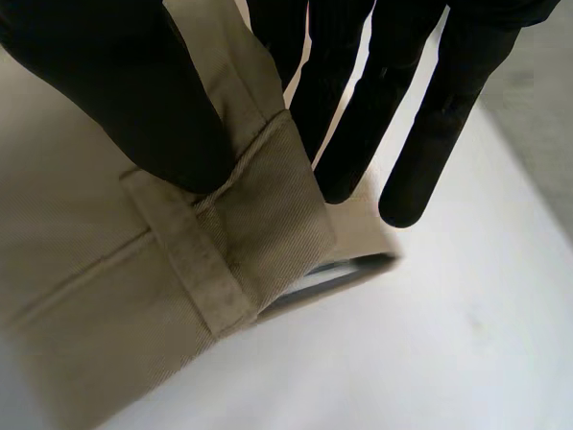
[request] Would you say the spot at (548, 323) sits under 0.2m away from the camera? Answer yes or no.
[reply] No.
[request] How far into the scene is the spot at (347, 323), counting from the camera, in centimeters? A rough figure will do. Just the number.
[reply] 25
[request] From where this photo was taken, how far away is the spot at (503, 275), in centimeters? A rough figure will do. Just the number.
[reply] 41
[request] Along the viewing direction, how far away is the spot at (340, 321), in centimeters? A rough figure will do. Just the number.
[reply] 25
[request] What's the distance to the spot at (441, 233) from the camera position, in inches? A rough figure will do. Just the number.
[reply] 15
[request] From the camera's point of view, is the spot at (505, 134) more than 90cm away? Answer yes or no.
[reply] No.
